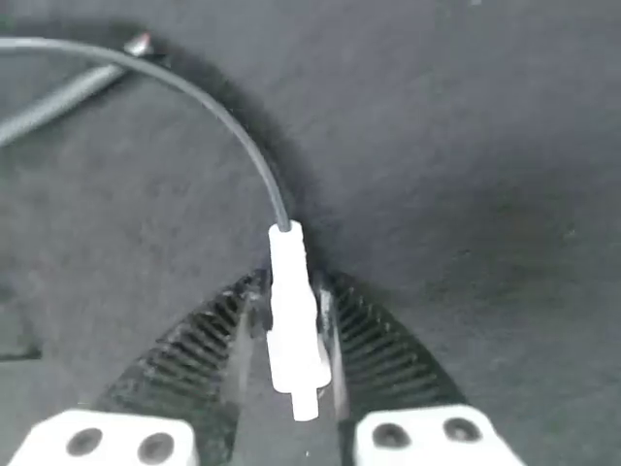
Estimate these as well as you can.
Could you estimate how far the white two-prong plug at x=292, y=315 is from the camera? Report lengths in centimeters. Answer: The depth is 11.7 cm.
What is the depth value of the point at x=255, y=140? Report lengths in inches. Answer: 4.0 in or so.
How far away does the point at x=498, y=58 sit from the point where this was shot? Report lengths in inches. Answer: Depth: 3.4 in.
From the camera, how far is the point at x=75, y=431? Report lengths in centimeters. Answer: I'd estimate 7.4 cm.
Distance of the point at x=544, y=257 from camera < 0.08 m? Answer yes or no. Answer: no
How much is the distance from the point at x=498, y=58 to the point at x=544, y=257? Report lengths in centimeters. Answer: My estimate is 5.3 cm.
